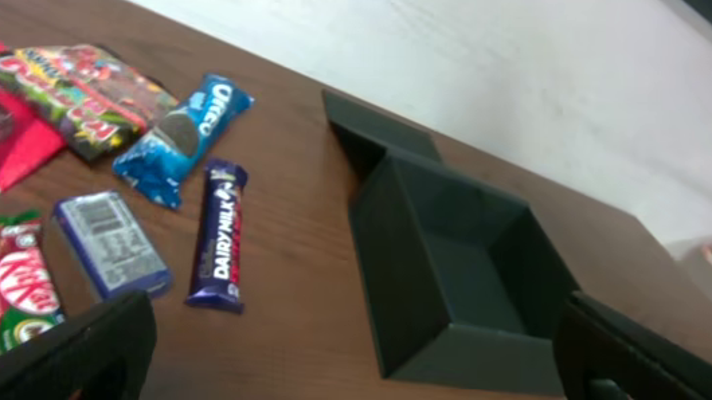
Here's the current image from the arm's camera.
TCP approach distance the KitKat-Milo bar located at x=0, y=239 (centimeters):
12
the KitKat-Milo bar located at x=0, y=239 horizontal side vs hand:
left
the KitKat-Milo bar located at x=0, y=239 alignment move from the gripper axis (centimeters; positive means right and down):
-19, 7
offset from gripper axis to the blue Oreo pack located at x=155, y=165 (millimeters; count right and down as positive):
-140, 69
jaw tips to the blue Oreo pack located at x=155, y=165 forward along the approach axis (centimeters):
21
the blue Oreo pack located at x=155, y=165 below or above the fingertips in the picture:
above
